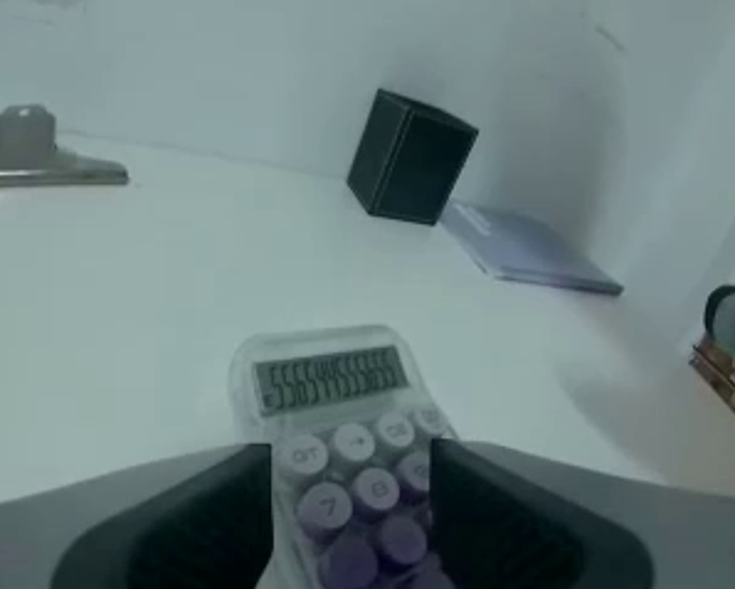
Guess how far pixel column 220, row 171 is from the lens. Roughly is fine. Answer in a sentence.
The z-distance from the camera to pixel column 220, row 171 is 15 inches.
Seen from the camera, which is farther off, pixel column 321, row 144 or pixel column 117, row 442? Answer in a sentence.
Of pixel column 321, row 144 and pixel column 117, row 442, the more distant from the viewpoint is pixel column 321, row 144.
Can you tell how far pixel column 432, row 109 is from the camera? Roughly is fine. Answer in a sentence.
Pixel column 432, row 109 lies at roughly 16 inches from the camera.
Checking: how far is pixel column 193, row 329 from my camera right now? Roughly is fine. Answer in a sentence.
Along the camera's viewing axis, pixel column 193, row 329 is 9 inches out.
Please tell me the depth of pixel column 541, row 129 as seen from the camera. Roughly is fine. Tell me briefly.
The depth of pixel column 541, row 129 is 20 inches.
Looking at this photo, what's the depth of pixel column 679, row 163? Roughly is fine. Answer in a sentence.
Measured from the camera, pixel column 679, row 163 is 25 inches away.
